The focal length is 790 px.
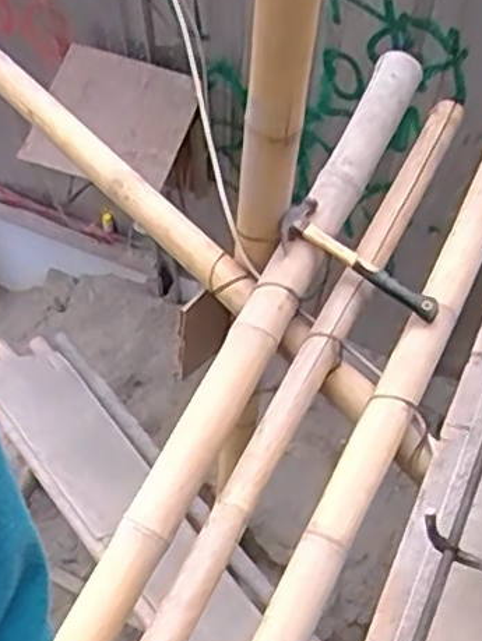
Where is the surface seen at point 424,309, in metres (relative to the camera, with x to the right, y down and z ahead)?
(0.319, -0.016, 1.404)

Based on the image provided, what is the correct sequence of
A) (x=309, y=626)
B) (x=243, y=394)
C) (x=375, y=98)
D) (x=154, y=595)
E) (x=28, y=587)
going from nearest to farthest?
(x=28, y=587)
(x=309, y=626)
(x=243, y=394)
(x=375, y=98)
(x=154, y=595)

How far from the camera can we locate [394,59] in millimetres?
1564

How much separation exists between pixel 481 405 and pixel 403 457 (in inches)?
27.71

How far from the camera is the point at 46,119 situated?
67.52 inches

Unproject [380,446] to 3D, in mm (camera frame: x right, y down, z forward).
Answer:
(235, 213, 1327)

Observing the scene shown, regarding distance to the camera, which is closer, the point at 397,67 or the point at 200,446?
the point at 200,446

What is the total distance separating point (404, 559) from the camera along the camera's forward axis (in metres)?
0.59

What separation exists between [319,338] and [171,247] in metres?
0.39

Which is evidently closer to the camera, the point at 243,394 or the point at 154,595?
the point at 243,394

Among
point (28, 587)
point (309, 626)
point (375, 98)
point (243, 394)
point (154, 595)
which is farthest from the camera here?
point (154, 595)

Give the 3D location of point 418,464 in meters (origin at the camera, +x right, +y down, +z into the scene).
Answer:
(0.301, 0.246, 1.336)

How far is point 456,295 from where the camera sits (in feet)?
4.70

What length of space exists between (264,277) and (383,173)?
97.0 centimetres

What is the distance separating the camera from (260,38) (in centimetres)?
121.1

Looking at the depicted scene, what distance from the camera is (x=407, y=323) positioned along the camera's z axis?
1424mm

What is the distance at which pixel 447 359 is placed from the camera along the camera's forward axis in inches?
112.93

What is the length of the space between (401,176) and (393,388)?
42.6 centimetres

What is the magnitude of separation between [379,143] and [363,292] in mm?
321

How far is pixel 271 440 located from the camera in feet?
4.35

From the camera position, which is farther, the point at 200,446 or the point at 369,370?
the point at 369,370

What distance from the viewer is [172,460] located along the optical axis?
4.176ft

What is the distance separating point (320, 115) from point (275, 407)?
3.369 ft
